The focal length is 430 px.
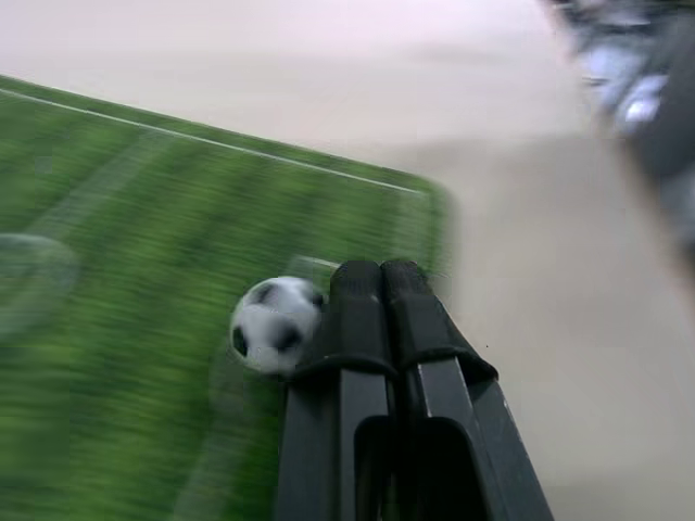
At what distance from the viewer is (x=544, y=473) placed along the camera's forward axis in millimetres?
105

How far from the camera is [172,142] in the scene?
0.597 feet

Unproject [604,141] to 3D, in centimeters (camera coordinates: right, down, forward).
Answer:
(14.7, -6.9, 24.2)

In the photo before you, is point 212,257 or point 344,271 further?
point 212,257

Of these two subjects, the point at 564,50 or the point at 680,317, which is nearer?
the point at 680,317

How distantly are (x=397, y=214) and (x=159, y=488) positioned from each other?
11.6 cm

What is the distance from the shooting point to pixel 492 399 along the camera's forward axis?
65mm

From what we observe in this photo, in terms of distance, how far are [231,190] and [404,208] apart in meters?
0.066

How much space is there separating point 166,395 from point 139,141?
0.127m

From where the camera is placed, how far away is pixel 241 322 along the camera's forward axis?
94mm

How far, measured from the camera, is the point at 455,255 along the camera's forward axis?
152mm

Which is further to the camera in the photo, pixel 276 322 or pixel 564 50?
pixel 564 50

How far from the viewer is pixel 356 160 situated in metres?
0.191

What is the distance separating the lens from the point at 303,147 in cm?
19.2

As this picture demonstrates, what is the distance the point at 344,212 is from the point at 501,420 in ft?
0.359

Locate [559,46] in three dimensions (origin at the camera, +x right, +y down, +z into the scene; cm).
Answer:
(17.9, -18.3, 35.6)

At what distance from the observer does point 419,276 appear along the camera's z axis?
0.295ft

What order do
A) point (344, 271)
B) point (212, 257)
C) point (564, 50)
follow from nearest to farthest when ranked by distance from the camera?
point (344, 271)
point (212, 257)
point (564, 50)

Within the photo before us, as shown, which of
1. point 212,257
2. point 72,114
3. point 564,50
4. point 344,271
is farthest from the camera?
point 564,50

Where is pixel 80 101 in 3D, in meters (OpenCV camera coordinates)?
(-0.129, -0.078, 0.204)

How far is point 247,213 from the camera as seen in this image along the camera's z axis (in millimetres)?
153

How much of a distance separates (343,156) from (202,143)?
0.061 meters

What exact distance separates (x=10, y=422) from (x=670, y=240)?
9.20 inches
